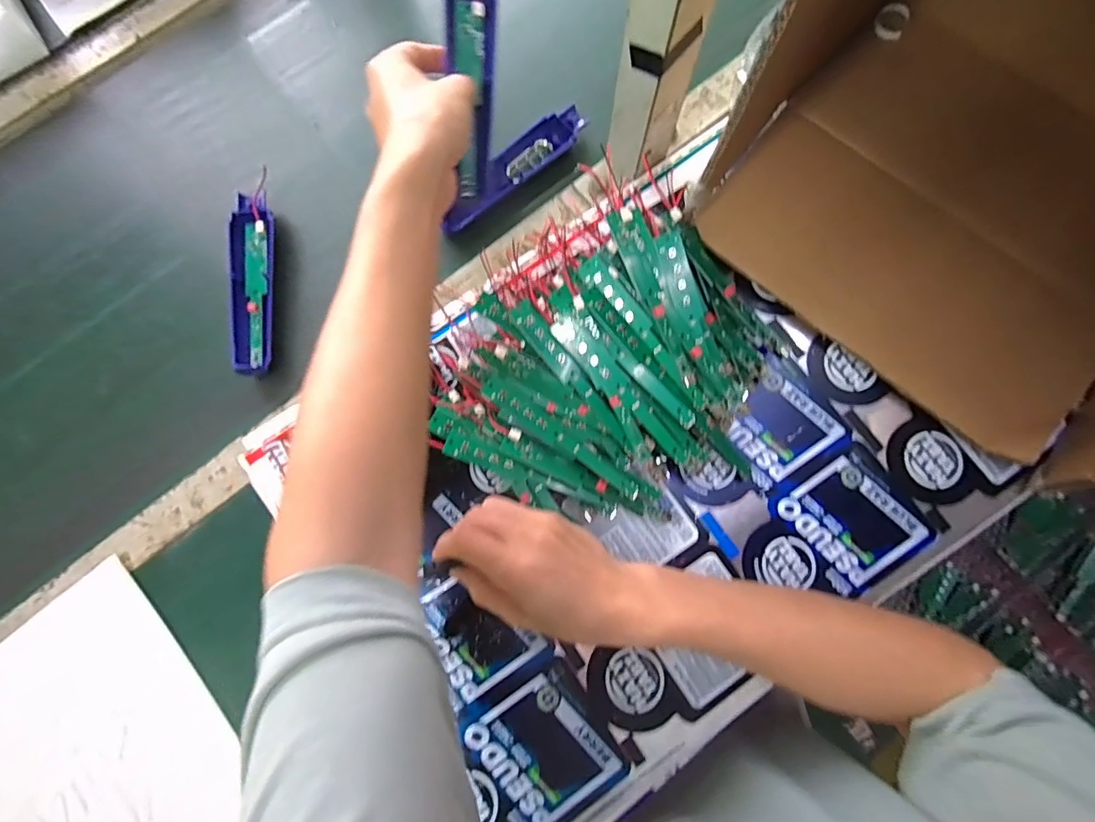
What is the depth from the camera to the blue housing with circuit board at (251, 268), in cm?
43.5
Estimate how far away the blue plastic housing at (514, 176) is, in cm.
45.3
